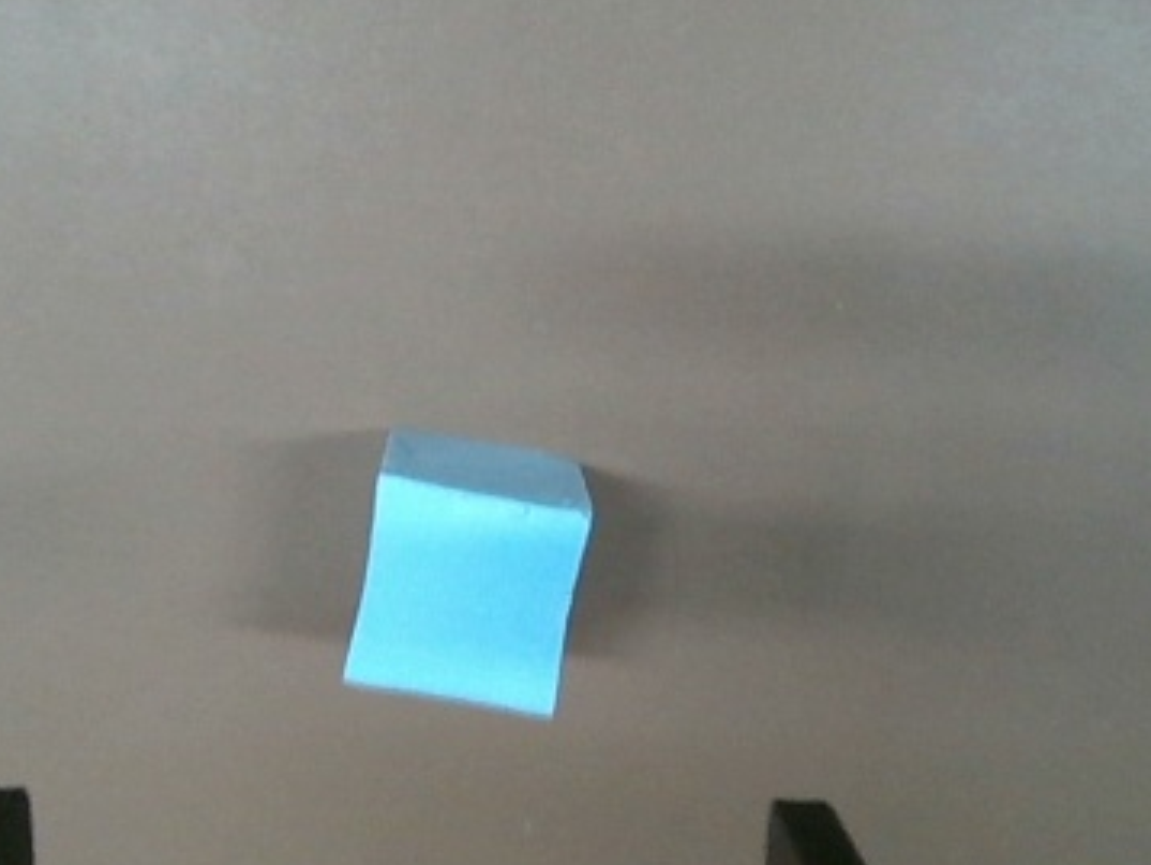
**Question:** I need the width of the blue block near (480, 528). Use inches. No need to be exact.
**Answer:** about 2 inches

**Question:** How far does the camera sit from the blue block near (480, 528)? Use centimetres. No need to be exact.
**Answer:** about 33 centimetres

